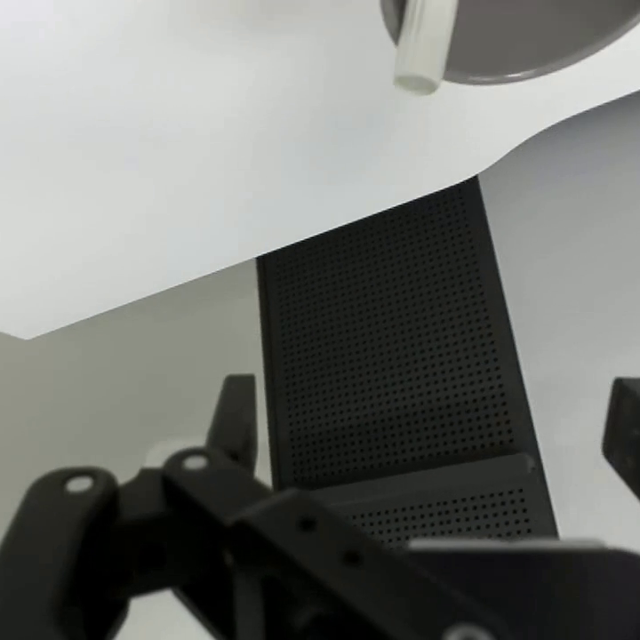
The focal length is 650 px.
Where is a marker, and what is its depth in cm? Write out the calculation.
Pixel: (426, 44)
Opposite edges: (397, 39), (449, 49)
Apparent size = √((449 − 397)² + (49 − 39)²) = 53 px
Actual size ≈ 1.4 cm
Distance from the camera = focal length × actual size / apparent size = 650 × 1.4 / 53 = 17.2 cm
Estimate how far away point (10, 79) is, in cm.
35.9
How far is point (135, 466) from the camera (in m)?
0.950
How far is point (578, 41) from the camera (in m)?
0.214
